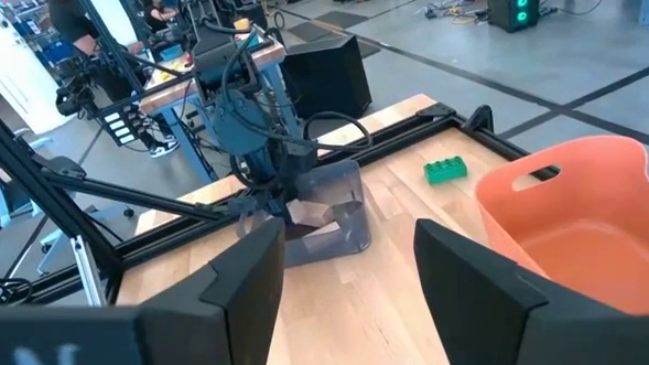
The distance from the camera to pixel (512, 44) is 10 feet.
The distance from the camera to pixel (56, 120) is 15 feet.
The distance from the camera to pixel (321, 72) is 8 feet.
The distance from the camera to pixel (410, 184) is 2 feet.
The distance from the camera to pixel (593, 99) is 7 feet.
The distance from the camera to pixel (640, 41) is 8 feet.
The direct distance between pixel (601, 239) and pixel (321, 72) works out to 7 feet.
